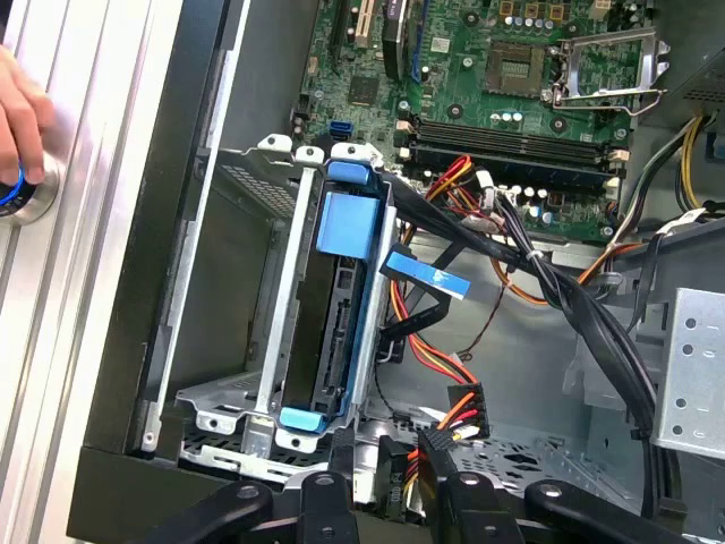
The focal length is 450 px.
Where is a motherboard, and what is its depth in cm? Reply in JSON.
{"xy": [444, 82], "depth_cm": 33.7}
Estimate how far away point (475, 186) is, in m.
0.274
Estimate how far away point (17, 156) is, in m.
0.343
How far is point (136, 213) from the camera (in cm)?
18.3
